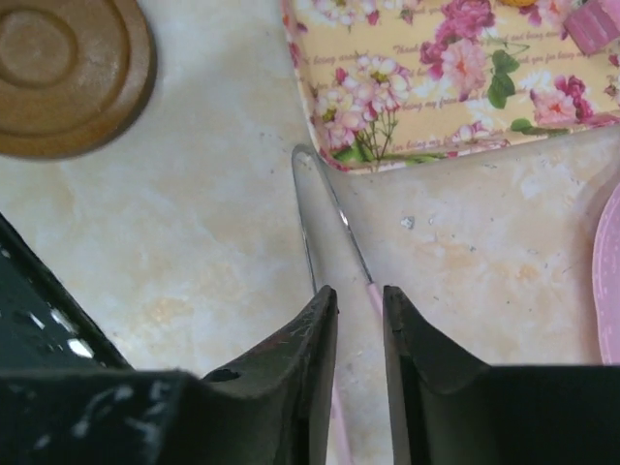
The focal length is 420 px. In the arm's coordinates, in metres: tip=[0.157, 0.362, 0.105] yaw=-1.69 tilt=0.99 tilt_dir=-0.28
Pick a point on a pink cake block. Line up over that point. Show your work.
Pink cake block: pixel (603, 23)
Spot straight below the gripper: (327, 287)
Error right in the image ≈ 0.160 m
Error up in the image ≈ 0.158 m
Image right, in the arm's axes = (cos(yaw), sin(yaw)) = (cos(-1.69), sin(-1.69)) = (-0.119, -0.993)
Image up, in the arm's axes = (-sin(yaw), cos(yaw)) = (0.993, -0.119)
Move = error right · image right + error up · image up = 0.160 · (-0.119, -0.993) + 0.158 · (0.993, -0.119) = (0.138, -0.178) m
New position = tip + move = (0.157, 0.362) + (0.138, -0.178) = (0.295, 0.184) m
Length of the move = √(0.138² + (-0.178)²) = 0.225 m
Lined up to begin with (within 0.02 m)? 0.225 ≥ 0.02, so no
